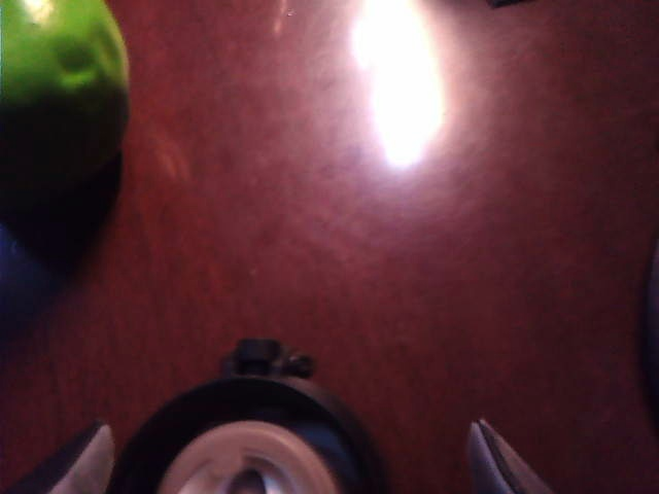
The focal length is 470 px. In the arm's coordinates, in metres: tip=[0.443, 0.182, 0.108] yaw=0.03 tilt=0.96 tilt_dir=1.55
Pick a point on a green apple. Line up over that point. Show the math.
Green apple: pixel (63, 59)
Going straight down, the gripper lands at: (292, 429)
Error right in the picture ≈ -0.063 m
Error up in the picture ≈ 0.088 m
Picture right, in the arm's axes = (cos(yaw), sin(yaw)) = (cos(0.03), sin(0.03)) = (1.000, 0.030)
Picture up, in the arm's axes = (-sin(yaw), cos(yaw)) = (-0.030, 1.000)
Move = error right · picture right + error up · picture up = -0.063 · (1.000, 0.030) + 0.088 · (-0.030, 1.000) = (-0.066, 0.086) m
Goal = tip + move = (0.443, 0.182) + (-0.066, 0.086) = (0.377, 0.268) m
Length of the move = √((-0.066)² + 0.086²) = 0.108 m
Lined up before moving (within 0.02 m)? 0.108 ≥ 0.02, so no
